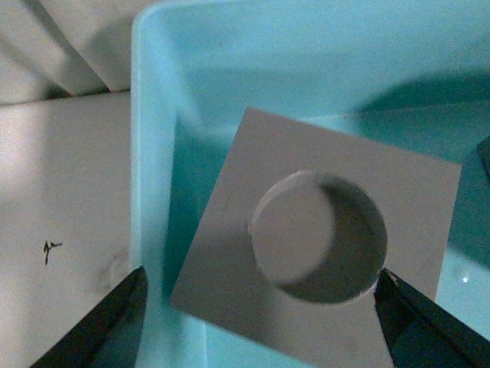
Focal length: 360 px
Could you estimate how far the blue box at (x=397, y=60) is from the camera? -> Roughly 19.1 centimeters
Looking at the image, is the blue box at (x=397, y=60) situated on the gripper's left or right? -> Right
Does the hand have to go higher or lower in its camera image to point at the blue box at (x=397, y=60)? -> Up
